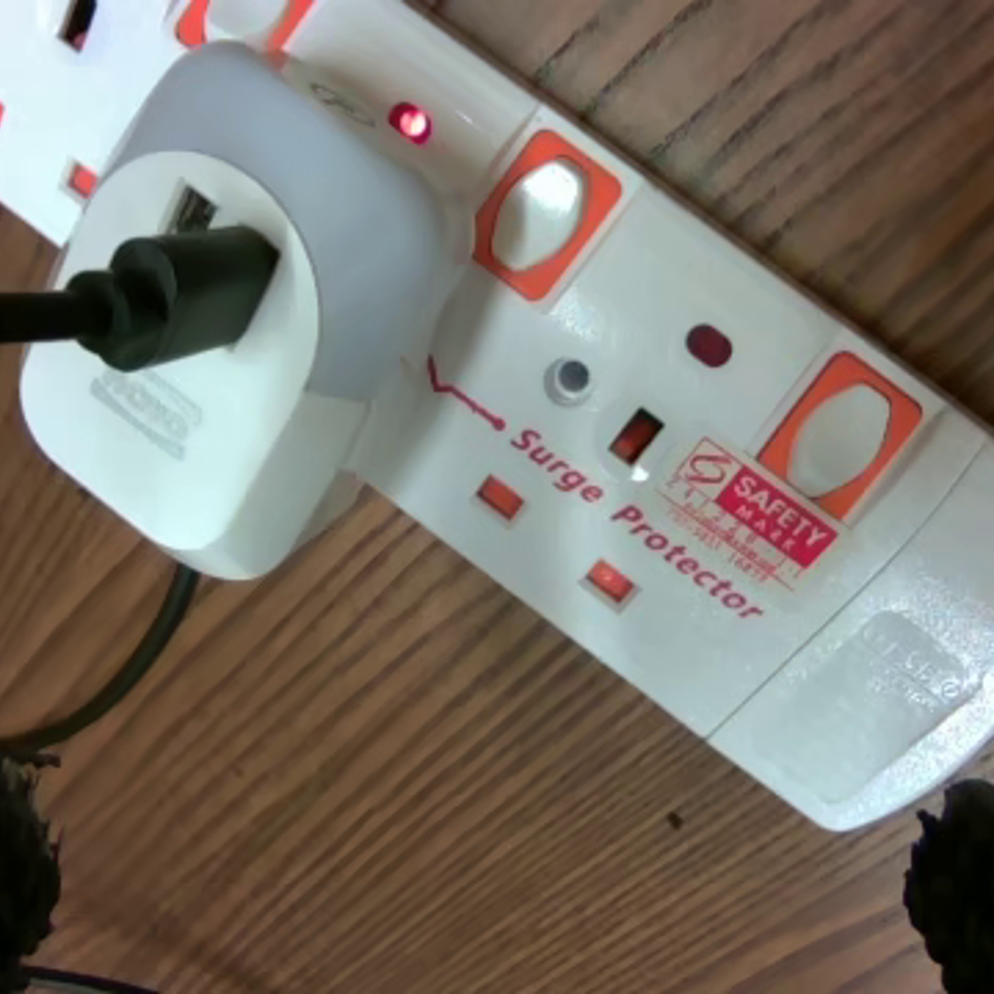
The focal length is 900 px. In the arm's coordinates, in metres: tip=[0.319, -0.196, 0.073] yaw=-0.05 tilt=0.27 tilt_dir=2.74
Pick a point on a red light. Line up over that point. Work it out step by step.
Red light: at (410, 120)
Going straight down, the gripper lands at: (591, 600)
Gap right in the picture ≈ -0.030 m
Gap up in the picture ≈ 0.073 m
Picture right, in the arm's axes = (cos(yaw), sin(yaw)) = (cos(-0.05), sin(-0.05)) = (0.999, -0.050)
Picture up, in the arm's axes = (-sin(yaw), cos(yaw)) = (0.050, 0.999)
Move = gap right * picture right + gap up * picture up = -0.030 * (0.999, -0.050) + 0.073 * (0.050, 0.999) = (-0.026, 0.074) m
Goal = tip + move = (0.319, -0.196) + (-0.026, 0.074) = (0.293, -0.122) m
Distance to move = sqrt((-0.026)^2 + 0.074^2) = 0.078 m
Lined up before the move (within 0.02 m)? 0.078 >= 0.02, so no
